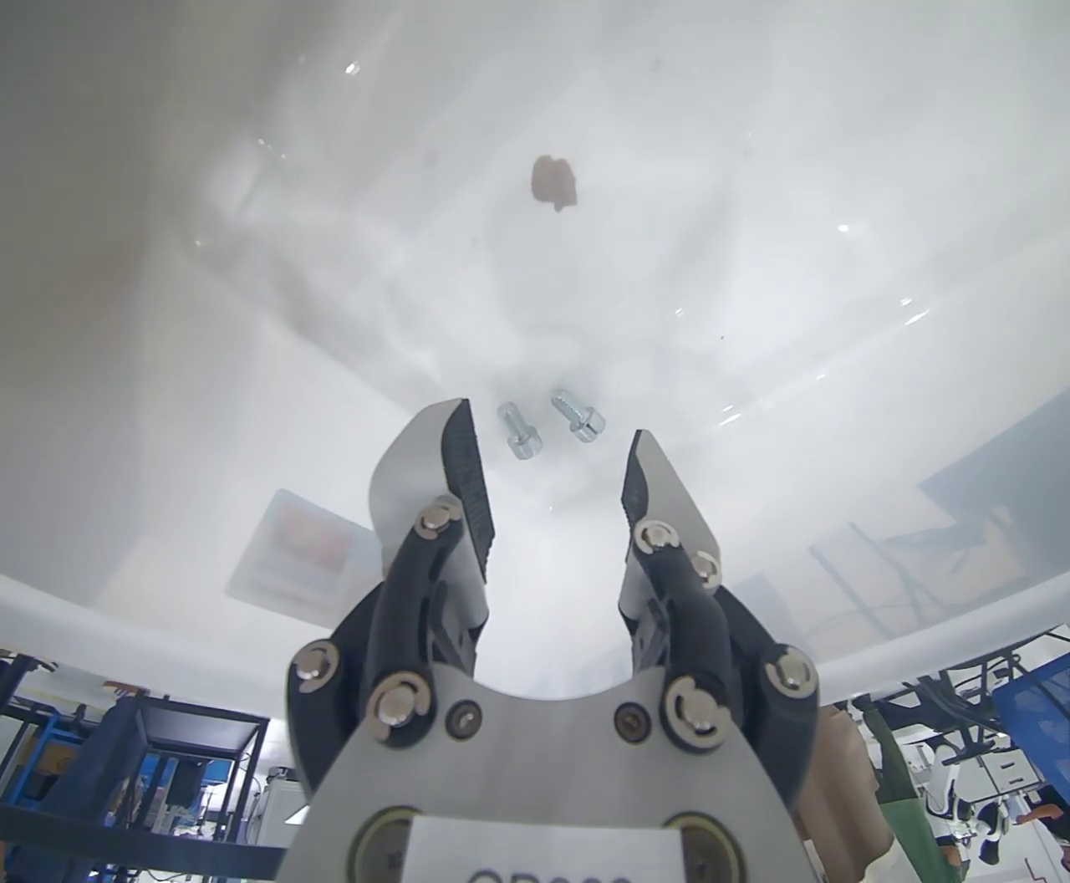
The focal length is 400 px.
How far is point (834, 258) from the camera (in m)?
0.13
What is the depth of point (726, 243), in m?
0.12
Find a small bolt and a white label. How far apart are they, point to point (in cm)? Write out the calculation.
Small bolt: pixel (585, 421), depth ≈ 15.9 cm
White label: pixel (447, 850), depth ≈ 4.7 cm
Gap in the image plane ≈ 6.7 cm
Depth gap = 15.9 - 4.7 = 11.2 cm
Straight-line distance = √(gap in the image plane² + depth gap²) = √(6.7² + 11.2²) = 13.1 cm
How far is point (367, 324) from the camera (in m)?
0.13
